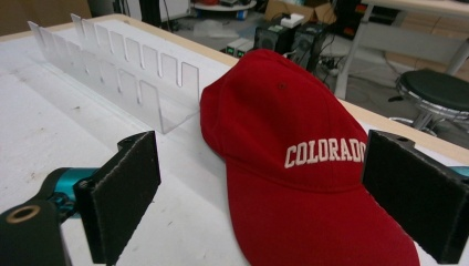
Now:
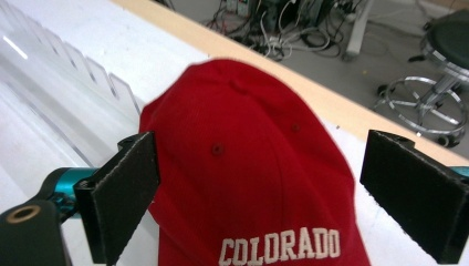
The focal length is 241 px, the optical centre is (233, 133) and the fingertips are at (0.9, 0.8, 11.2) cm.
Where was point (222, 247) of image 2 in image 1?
[287, 154]
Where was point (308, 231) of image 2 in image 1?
[345, 141]
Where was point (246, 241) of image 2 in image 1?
[305, 143]
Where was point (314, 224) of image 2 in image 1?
[350, 136]
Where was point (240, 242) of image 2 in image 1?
[301, 145]
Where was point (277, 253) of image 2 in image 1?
[327, 154]
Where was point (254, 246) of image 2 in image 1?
[312, 147]
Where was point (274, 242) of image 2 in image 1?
[325, 145]
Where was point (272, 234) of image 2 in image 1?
[323, 139]
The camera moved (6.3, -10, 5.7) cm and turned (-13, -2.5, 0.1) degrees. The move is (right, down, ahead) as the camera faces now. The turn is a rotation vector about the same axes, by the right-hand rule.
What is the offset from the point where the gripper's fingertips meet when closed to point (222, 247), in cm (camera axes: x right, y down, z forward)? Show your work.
Same point in image 1: (287, 154)
Lens distortion: small
Without the rotation = (287, 154) rotated by (13, 2.5, -0.1) degrees = (299, 99)
Shift in y = 99 - 247 = -148 px
Pixels from centre = 99 - 133 = -34 px
Depth = (focal length * move down - pixels from centre * move ahead) / shift = (241 * (-10) - (-34) * 5.7) / (-148) = (-2410 - (-193.8)) / (-148) = -2216.2 / (-148) = 15.0 cm
Right of the camera = (x - centre x) * depth / focal length = (222 - 233) * 15.0 / 241 = -0.7 cm
Down from the camera = (y - centre y) * depth / focal length = (247 - 133) * 15.0 / 241 = 7.1 cm
From the fingertips = (right, down, depth) - fingertips = (-0.7, 7.1, 15.0) - (0.9, 0.8, 11.2) = (-1.6, 6.3, 3.8) cm
Would the fingertips close on that exact spot? no
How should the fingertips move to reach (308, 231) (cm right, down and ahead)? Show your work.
Same point in image 1: (345, 141)
Lens distortion: small
Without the rotation = (345, 141) rotated by (13, 2.5, -0.1) degrees = (360, 85)
Shift in y = 85 - 231 = -146 px
Pixels from centre = 85 - 133 = -48 px
Depth = (focal length * move down - pixels from centre * move ahead) / shift = (241 * (-10) - (-48) * 5.7) / (-146) = (-2410 - (-273.6)) / (-146) = -2136.4 / (-146) = 14.6 cm
Right of the camera = (x - centre x) * depth / focal length = (308 - 233) * 14.6 / 241 = 4.5 cm
Down from the camera = (y - centre y) * depth / focal length = (231 - 133) * 14.6 / 241 = 5.9 cm
From the fingertips = (right, down, depth) - fingertips = (4.5, 5.9, 14.6) - (0.9, 0.8, 11.2) = (3.6, 5.1, 3.4) cm
Would the fingertips close on that exact spot? no
